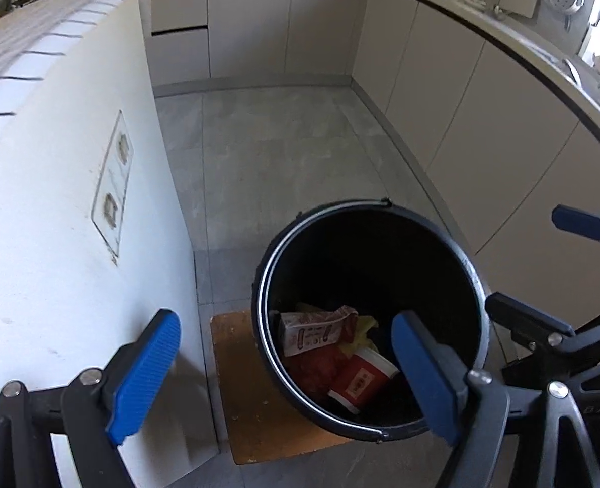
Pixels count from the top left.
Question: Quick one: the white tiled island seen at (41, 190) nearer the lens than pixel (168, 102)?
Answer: Yes

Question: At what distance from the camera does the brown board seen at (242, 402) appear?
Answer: I'd estimate 41.2 cm.

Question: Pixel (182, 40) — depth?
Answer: Around 125.7 cm.

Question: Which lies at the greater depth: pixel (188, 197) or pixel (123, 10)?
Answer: Pixel (188, 197), by depth.

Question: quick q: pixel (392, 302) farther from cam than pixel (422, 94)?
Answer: No

